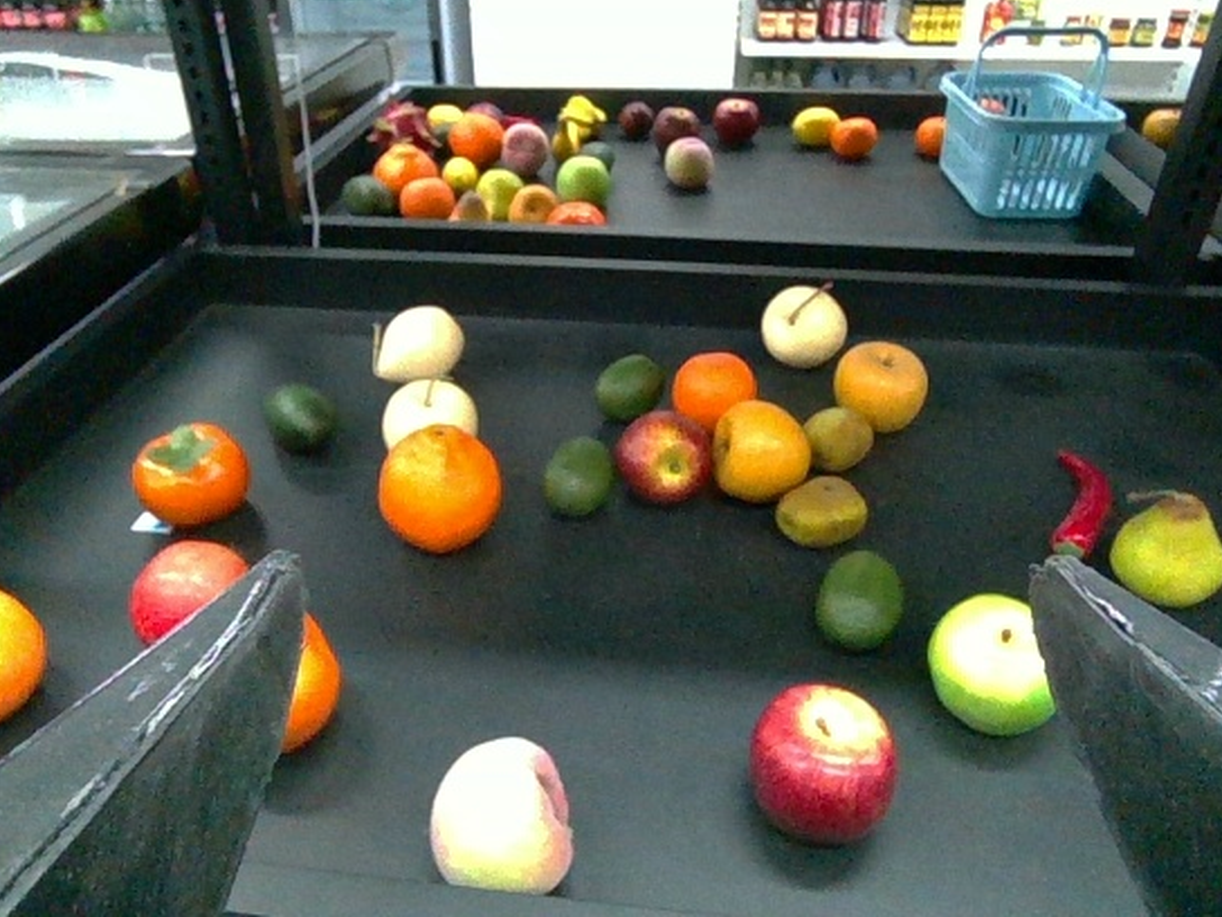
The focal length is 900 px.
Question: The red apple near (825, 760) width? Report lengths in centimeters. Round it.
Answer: ~8 centimeters.

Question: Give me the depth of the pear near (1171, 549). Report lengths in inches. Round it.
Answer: ~26 inches.

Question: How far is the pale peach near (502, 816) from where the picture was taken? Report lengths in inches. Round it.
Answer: ~18 inches.

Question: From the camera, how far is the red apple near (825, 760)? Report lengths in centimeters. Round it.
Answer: ~49 centimeters.

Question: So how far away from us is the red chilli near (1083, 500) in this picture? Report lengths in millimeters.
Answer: ~775 millimeters.

